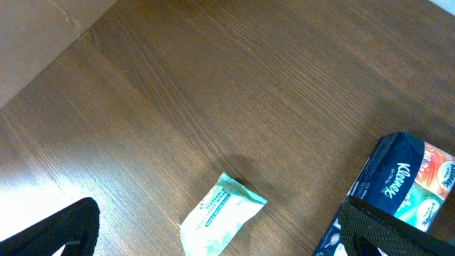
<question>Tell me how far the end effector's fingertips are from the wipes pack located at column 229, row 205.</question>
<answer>20.2 centimetres</answer>
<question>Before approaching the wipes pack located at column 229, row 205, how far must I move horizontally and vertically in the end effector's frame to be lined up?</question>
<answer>right 0.3 centimetres, down 14.0 centimetres</answer>
